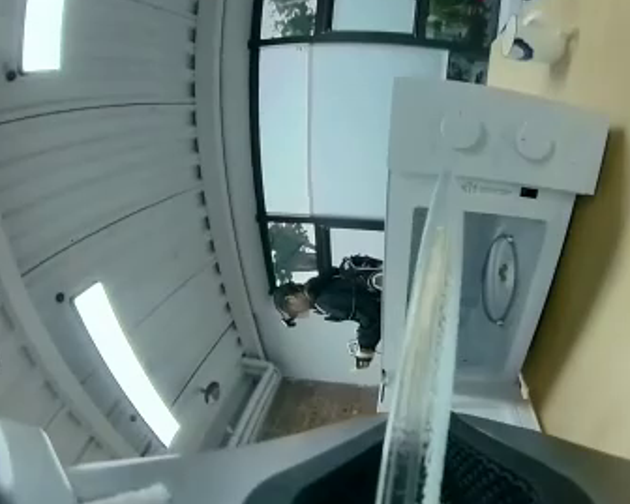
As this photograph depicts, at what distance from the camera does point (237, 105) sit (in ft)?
8.88

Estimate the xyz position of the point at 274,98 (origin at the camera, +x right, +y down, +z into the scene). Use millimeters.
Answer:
(-448, -1439, 2696)

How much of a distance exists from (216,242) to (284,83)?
164.1 cm

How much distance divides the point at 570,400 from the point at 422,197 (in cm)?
31.1

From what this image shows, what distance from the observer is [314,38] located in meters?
2.37

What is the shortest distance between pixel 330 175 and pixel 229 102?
1.16 metres

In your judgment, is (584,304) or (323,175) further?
(323,175)

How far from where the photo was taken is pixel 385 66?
225.2 cm

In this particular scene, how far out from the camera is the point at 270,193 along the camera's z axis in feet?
10.01

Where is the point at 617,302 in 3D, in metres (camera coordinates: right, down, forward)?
(0.279, 0.044, 0.162)

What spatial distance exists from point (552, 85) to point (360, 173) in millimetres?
2382

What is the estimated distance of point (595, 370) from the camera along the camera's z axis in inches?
7.14

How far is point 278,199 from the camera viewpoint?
3.04 m

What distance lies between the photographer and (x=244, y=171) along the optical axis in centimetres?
294.8

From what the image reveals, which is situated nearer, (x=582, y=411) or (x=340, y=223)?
(x=582, y=411)

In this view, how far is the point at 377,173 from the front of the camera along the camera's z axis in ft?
8.53

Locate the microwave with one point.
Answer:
[486, 240]

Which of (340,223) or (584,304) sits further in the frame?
(340,223)
